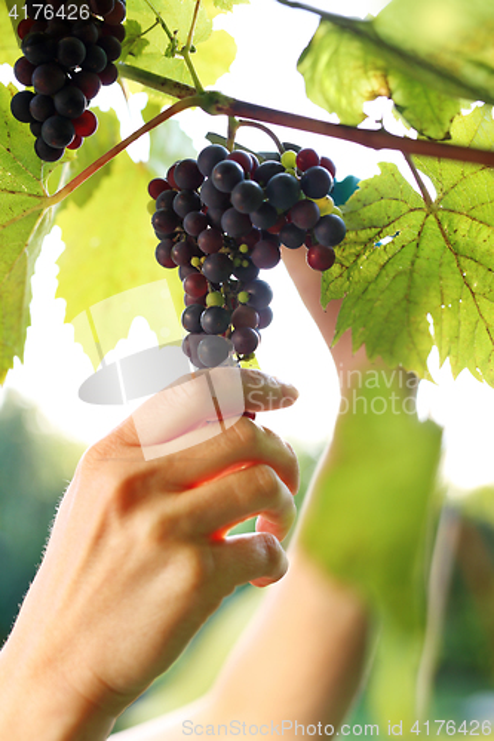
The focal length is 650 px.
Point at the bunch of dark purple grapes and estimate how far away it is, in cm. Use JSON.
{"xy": [241, 239], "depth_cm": 28.2}
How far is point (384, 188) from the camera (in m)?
0.30
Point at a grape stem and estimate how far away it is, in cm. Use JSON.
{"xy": [123, 147], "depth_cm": 28.0}
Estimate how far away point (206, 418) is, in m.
0.33
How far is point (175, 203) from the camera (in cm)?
28.8
